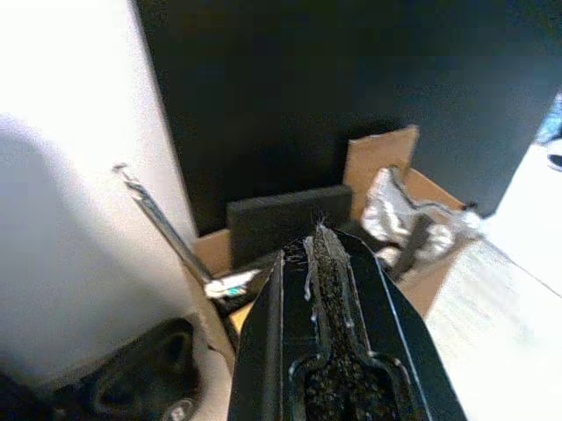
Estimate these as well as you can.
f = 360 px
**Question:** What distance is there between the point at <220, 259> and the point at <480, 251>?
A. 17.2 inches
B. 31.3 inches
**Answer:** B

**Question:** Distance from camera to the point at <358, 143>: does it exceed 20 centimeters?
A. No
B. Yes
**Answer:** B

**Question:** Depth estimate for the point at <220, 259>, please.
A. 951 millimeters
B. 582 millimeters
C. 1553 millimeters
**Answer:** B

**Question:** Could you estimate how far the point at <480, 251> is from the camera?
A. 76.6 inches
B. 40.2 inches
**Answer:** B

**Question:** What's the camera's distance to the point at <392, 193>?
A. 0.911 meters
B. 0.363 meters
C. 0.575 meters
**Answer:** C

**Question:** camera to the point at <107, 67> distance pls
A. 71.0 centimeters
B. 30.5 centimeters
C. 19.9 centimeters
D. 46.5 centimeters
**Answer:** D

